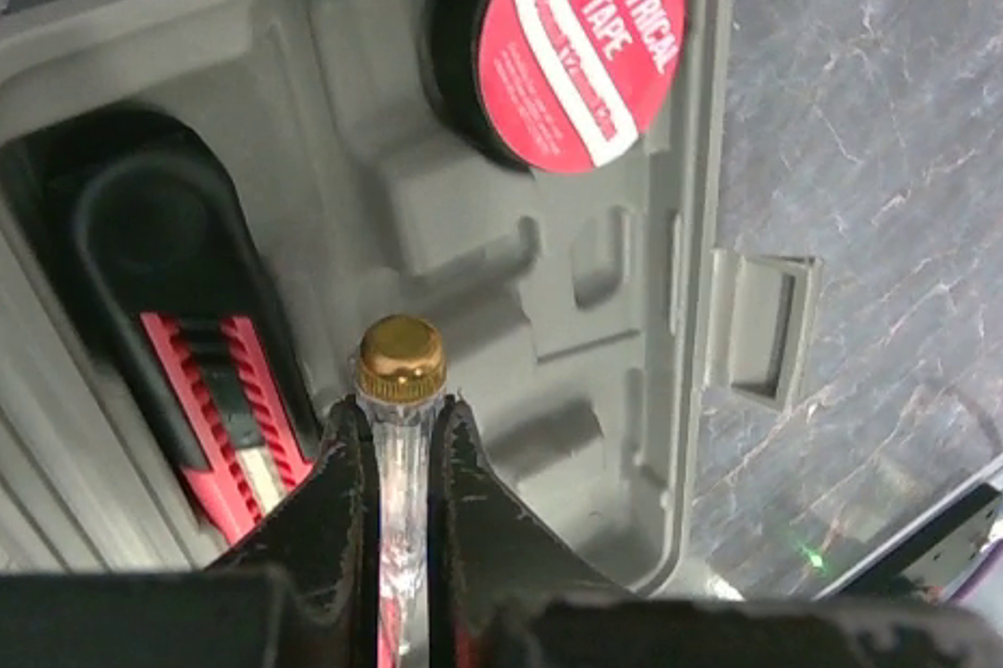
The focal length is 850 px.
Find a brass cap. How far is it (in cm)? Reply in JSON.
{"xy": [400, 348], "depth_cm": 12.8}
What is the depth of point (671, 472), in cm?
22.3
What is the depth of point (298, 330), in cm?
14.9
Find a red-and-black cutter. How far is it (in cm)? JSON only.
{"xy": [175, 283], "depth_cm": 11.9}
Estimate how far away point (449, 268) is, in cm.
15.9
